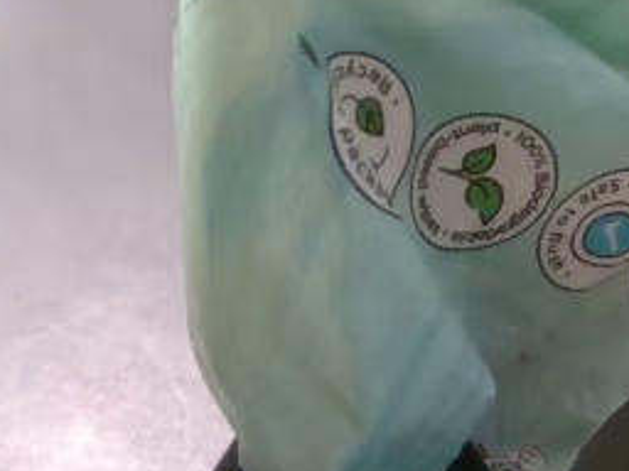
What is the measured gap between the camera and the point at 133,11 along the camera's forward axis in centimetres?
20.0

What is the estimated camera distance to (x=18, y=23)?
198 millimetres

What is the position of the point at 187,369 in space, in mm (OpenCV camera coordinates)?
(-32, 34, 209)

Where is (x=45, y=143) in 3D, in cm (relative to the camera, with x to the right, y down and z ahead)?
(-6.8, -2.4, 20.2)

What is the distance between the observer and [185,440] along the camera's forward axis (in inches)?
8.28

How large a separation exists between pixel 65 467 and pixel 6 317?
0.04 m

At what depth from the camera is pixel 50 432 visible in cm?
20.8

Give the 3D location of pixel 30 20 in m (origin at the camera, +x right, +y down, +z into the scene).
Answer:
(-0.071, -0.054, 0.199)

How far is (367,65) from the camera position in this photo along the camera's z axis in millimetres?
89

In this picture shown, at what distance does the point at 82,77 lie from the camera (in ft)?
0.66

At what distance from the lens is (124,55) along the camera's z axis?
0.20 meters

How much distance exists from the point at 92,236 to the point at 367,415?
0.14m

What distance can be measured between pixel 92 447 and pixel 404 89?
154 mm

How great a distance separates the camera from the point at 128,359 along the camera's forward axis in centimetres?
20.8

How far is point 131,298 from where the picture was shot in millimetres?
207
